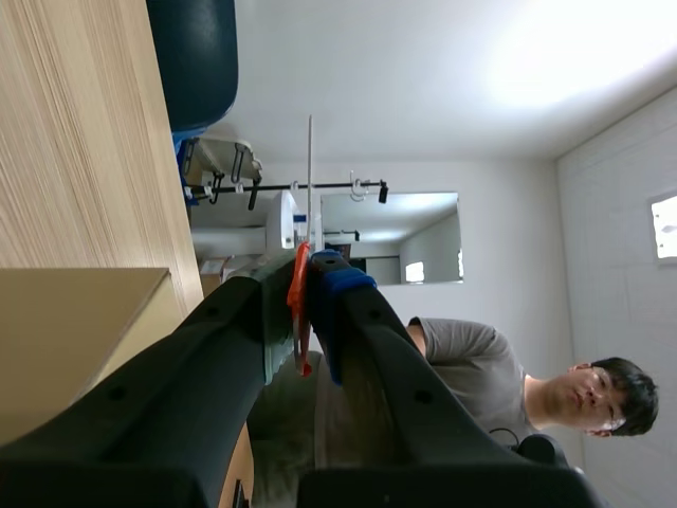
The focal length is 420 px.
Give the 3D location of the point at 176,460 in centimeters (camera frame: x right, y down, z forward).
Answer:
(-2.6, 3.3, 6.4)

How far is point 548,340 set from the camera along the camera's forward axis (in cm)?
245.1

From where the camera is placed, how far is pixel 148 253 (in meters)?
0.43

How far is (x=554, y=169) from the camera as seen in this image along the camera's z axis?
2.54 m

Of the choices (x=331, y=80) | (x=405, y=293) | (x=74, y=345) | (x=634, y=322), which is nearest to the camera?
(x=74, y=345)

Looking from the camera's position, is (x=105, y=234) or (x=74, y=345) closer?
(x=74, y=345)

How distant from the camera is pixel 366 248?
2867mm

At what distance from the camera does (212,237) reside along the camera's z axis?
89.87 inches

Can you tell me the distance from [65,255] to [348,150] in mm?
2152

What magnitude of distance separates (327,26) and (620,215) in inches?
66.58

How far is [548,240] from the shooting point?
250.3cm

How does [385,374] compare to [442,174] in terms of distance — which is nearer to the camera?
[385,374]

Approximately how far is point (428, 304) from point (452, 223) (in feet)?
1.72

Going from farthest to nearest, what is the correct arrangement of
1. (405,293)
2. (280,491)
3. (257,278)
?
(405,293) > (280,491) > (257,278)

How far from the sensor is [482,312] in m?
2.46

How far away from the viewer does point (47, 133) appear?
0.903ft

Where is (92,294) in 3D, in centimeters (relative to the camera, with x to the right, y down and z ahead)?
(-11.6, 2.0, 18.9)

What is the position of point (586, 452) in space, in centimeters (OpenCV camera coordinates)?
(140.1, 116.6, 237.1)

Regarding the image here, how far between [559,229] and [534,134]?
0.66m

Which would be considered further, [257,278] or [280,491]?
[280,491]

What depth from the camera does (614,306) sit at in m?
2.11

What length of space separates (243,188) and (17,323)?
67.82 inches

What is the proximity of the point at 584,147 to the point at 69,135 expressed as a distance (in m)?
2.55
